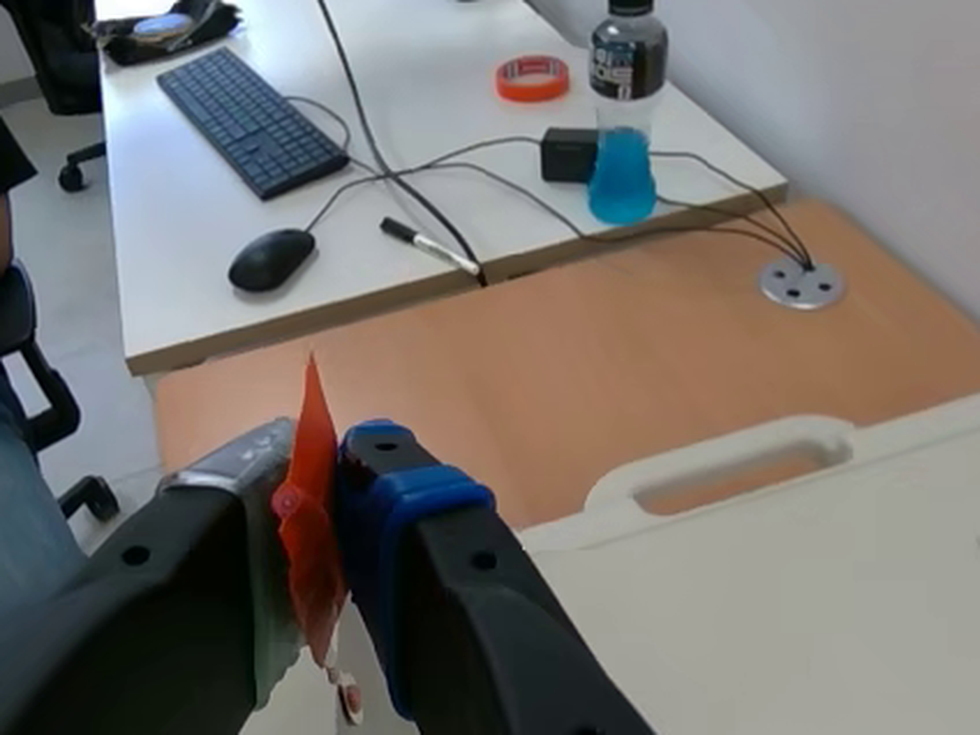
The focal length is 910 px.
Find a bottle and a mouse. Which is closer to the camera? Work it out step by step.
Bottle: pixel (629, 45), depth ≈ 78.8 cm
Mouse: pixel (276, 255), depth ≈ 90.2 cm
Depths: 78.8 < 90.2
Answer: bottle
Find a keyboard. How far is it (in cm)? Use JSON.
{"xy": [243, 116], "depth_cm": 113.9}
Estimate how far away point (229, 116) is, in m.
1.145
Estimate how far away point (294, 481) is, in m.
0.111
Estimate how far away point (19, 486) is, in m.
1.030
